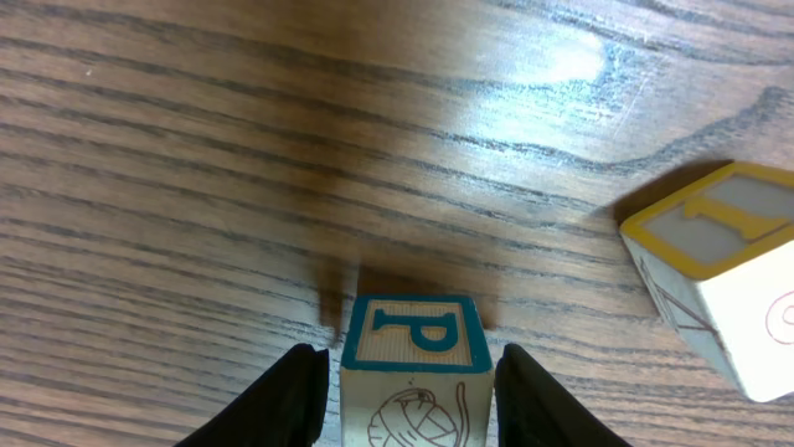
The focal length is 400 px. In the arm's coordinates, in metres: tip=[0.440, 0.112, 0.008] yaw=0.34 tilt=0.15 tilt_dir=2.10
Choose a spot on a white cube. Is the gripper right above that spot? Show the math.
White cube: at (417, 368)
Going straight down, the gripper lands at: (394, 367)
Error right in the picture: about 0.005 m
Error up in the picture: about 0.011 m
Picture right, in the arm's axes = (cos(yaw), sin(yaw)) = (cos(0.34), sin(0.34)) = (0.943, 0.333)
Picture up, in the arm's axes = (-sin(yaw), cos(yaw)) = (-0.333, 0.943)
Move = error right * picture right + error up * picture up = 0.005 * (0.943, 0.333) + 0.011 * (-0.333, 0.943) = (0.001, 0.012) m
Goal = tip + move = (0.440, 0.112) + (0.001, 0.012) = (0.441, 0.124) m
Distance to move = sqrt(0.001^2 + 0.012^2) = 0.012 m
Lined up (within 0.02 m)? 0.012 < 0.02, so yes
